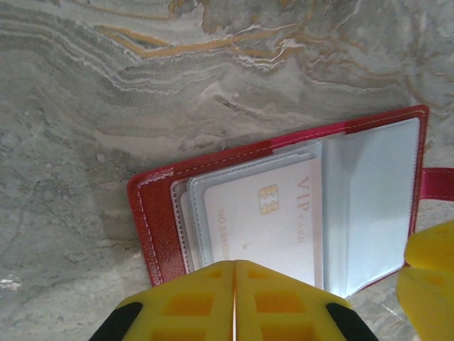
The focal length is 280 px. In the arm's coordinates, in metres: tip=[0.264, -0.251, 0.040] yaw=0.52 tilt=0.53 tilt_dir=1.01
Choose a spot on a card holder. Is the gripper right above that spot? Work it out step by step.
Card holder: at (157, 214)
Where the gripper would land: (214, 254)
Offset right in the image ≈ -0.020 m
Offset up in the image ≈ 0.019 m
Image right, in the arm's axes = (cos(yaw), sin(yaw)) = (cos(0.52), sin(0.52)) = (0.868, 0.497)
Image up, in the arm's axes = (-sin(yaw), cos(yaw)) = (-0.497, 0.868)
Move = offset right * image right + offset up * image up = -0.020 * (0.868, 0.497) + 0.019 * (-0.497, 0.868) = (-0.027, 0.007) m
Goal = tip + move = (0.264, -0.251) + (-0.027, 0.007) = (0.237, -0.244) m
Distance to move = sqrt((-0.027)^2 + 0.007^2) = 0.028 m
Lined up (within 0.02 m)? 0.028 >= 0.02, so no
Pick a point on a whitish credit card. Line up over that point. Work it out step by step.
Whitish credit card: at (259, 227)
Where the gripper would land: (214, 254)
Offset right in the image ≈ 0.019 m
Offset up in the image ≈ 0.007 m
Image right, in the arm's axes = (cos(yaw), sin(yaw)) = (cos(0.52), sin(0.52)) = (0.868, 0.497)
Image up, in the arm's axes = (-sin(yaw), cos(yaw)) = (-0.497, 0.868)
Move = offset right * image right + offset up * image up = 0.019 * (0.868, 0.497) + 0.007 * (-0.497, 0.868) = (0.013, 0.016) m
Goal = tip + move = (0.264, -0.251) + (0.013, 0.016) = (0.277, -0.235) m
Distance to move = sqrt(0.013^2 + 0.016^2) = 0.021 m
Already lined up (within 0.02 m)? 0.021 >= 0.02, so no
